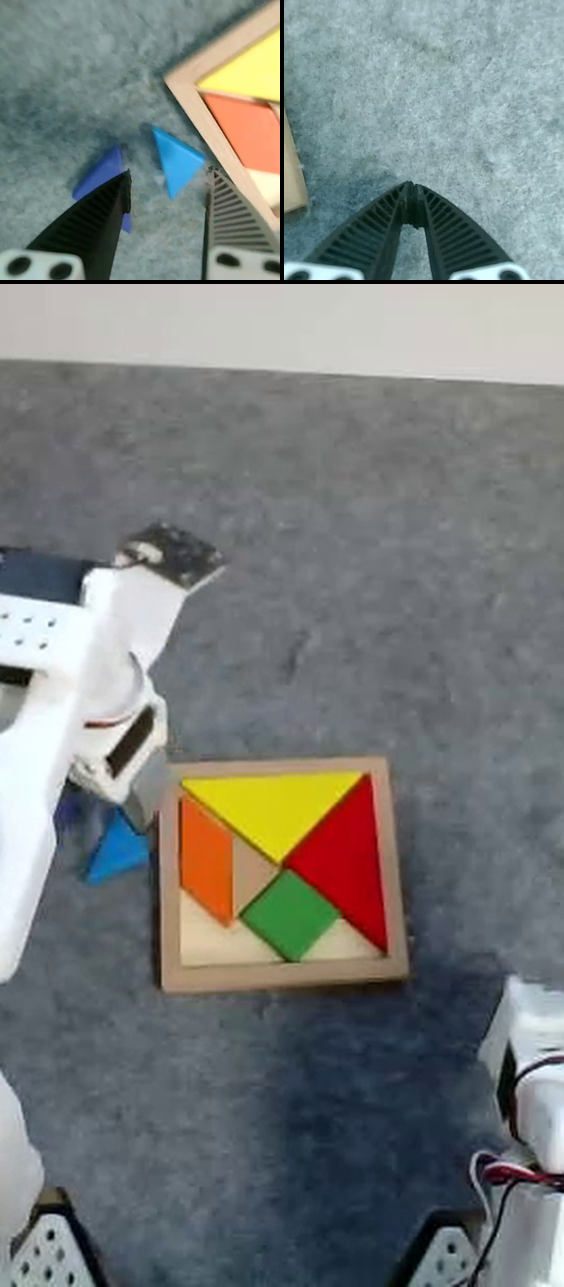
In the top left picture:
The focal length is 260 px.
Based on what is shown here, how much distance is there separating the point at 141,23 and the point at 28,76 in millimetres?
64

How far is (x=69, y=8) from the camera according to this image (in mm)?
122

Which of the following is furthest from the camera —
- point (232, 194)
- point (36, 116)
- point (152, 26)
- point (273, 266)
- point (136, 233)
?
point (136, 233)

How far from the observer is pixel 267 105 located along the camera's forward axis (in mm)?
133

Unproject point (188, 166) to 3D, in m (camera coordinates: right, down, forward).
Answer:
(0.028, 0.016, 0.152)

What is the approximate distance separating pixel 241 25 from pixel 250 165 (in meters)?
0.07

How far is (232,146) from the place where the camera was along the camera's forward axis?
0.471 feet

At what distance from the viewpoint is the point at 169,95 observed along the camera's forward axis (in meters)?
0.14

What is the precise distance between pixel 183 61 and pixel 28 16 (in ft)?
0.25

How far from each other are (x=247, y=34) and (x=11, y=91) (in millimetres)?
120

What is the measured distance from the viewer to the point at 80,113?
0.15 m

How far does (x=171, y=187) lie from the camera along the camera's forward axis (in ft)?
0.53

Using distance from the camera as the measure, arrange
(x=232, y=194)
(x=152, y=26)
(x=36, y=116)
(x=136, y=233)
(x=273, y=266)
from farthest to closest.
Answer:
1. (x=136, y=233)
2. (x=36, y=116)
3. (x=152, y=26)
4. (x=232, y=194)
5. (x=273, y=266)

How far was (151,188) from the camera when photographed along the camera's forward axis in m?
0.17

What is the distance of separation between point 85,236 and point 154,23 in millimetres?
97

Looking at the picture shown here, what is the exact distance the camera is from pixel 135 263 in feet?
0.65

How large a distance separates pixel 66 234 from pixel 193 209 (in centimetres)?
10.5

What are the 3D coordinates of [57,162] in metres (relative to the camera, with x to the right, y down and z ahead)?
(-0.051, 0.014, 0.161)

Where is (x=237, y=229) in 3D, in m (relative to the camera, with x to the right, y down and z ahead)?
(0.032, 0.029, 0.086)

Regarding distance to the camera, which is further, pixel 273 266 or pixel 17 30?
pixel 17 30

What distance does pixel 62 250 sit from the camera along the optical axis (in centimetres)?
8.2

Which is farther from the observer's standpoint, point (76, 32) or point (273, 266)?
point (76, 32)
